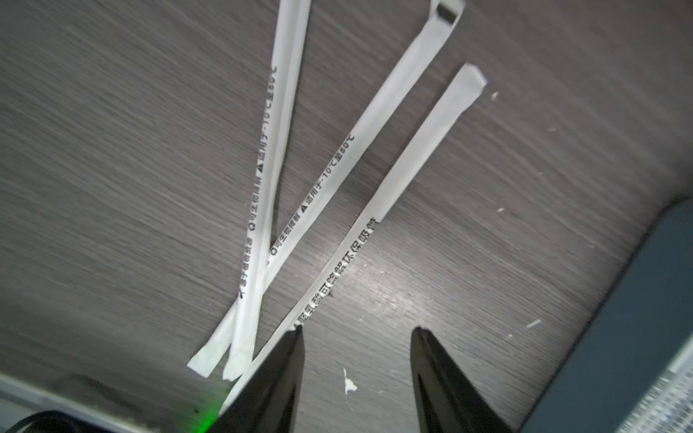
**Question:** distance camera pixel (160, 300)
In millimetres, please.
**Answer:** 145

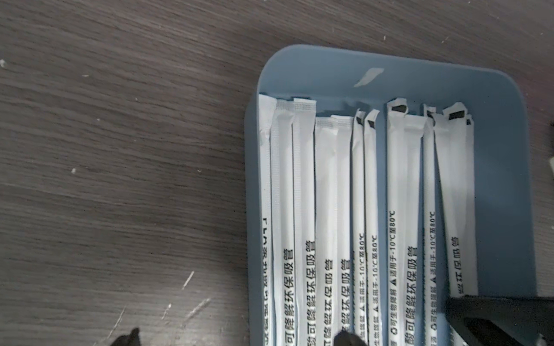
**Question:** distance camera pixel (461, 194)
In millimetres, please.
**Answer:** 233

